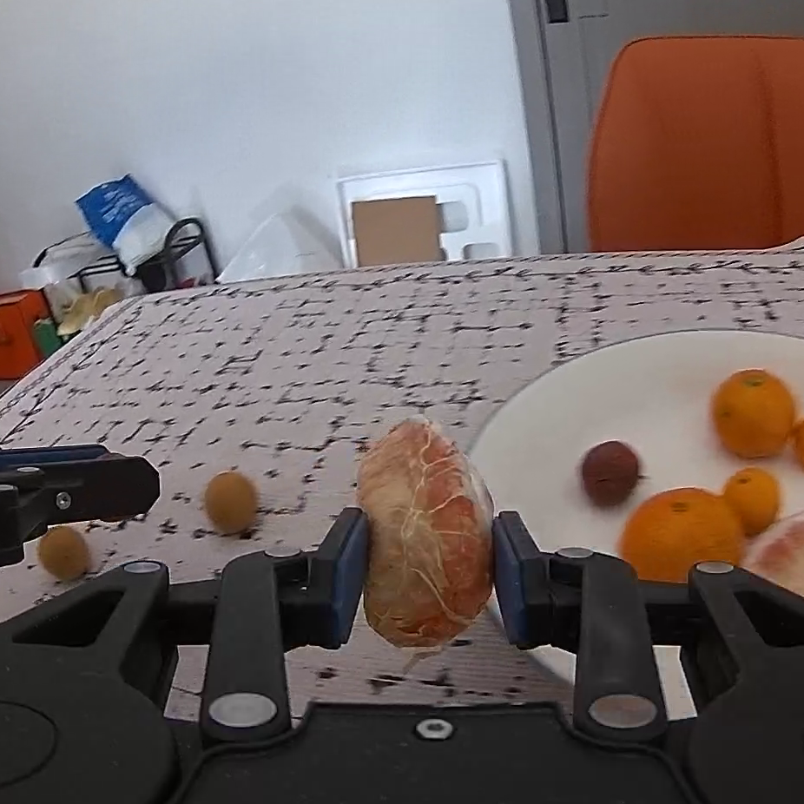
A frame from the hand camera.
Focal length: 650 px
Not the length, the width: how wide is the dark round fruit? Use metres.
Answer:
0.024 m
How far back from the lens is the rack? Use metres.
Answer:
1.803 m
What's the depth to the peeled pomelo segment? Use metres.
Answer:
0.126 m
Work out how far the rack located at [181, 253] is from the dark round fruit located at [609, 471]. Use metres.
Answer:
1.804 m
